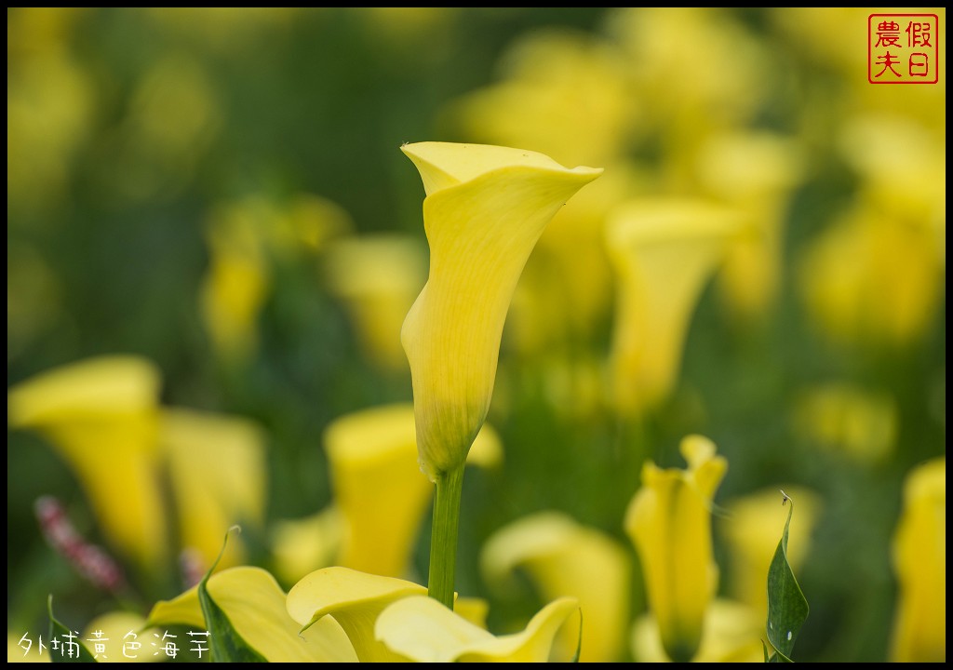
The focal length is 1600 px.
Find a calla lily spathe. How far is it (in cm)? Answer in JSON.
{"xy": [473, 279], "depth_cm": 50.4}
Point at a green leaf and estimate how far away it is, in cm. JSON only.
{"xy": [785, 599], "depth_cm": 50.7}
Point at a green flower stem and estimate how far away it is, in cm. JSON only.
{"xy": [445, 536], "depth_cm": 49.9}
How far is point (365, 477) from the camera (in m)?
0.651
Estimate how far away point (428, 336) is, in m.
0.509
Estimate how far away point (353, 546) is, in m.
0.669
